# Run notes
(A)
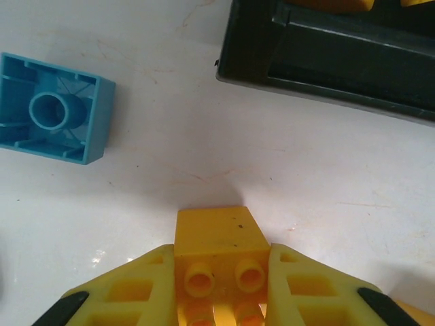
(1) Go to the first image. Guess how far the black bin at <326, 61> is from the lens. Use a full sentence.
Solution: Relative to the camera, the black bin at <326, 61> sits at a depth of 0.080 metres.
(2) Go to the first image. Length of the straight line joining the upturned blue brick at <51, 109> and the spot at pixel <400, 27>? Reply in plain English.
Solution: Straight-line distance, the upturned blue brick at <51, 109> to the spot at pixel <400, 27>: 0.145 metres.
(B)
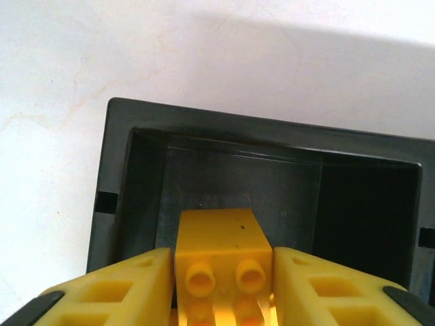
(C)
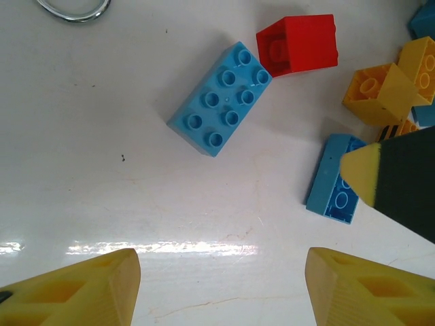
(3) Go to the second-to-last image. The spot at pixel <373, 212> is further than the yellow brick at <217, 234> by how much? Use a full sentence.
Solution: The camera's distance to the spot at pixel <373, 212> is greater than its distance to the yellow brick at <217, 234> by 0.025 metres.
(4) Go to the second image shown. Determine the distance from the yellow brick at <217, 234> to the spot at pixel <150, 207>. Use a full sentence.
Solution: As the crow flies, the yellow brick at <217, 234> to the spot at pixel <150, 207> is 0.057 metres.
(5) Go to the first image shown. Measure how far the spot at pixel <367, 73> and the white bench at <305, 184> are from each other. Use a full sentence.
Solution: The spot at pixel <367, 73> and the white bench at <305, 184> are 0.058 metres apart.
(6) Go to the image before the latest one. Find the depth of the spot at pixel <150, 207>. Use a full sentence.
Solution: The spot at pixel <150, 207> is at a depth of 0.136 metres.
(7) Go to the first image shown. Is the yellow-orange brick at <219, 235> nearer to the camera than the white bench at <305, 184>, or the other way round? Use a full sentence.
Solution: Measured from the camera, the closer of the white bench at <305, 184> and the yellow-orange brick at <219, 235> is the yellow-orange brick.
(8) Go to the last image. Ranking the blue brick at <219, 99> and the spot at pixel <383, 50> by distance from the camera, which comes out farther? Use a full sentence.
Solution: Seen from the camera, of the blue brick at <219, 99> and the spot at pixel <383, 50> the further one is the spot at pixel <383, 50>.
